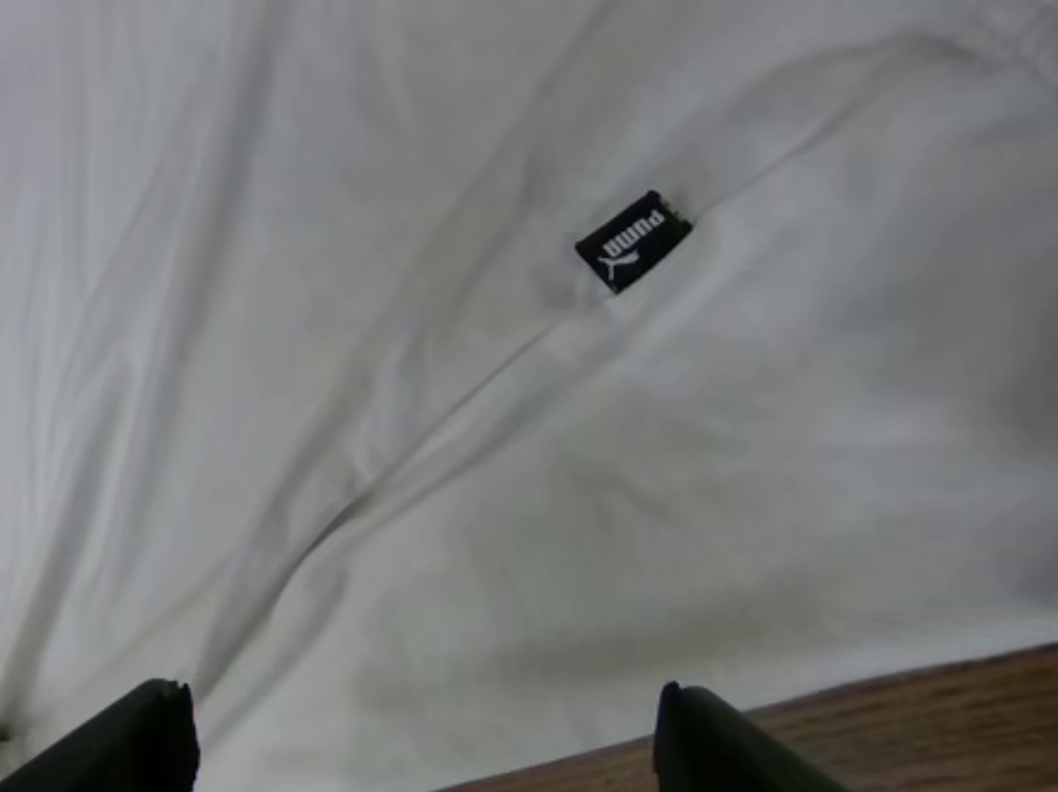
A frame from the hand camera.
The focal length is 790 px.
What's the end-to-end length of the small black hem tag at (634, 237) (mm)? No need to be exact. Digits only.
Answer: 15
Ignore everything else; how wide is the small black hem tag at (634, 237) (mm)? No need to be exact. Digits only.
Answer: 11
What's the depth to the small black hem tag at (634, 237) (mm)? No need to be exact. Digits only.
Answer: 133
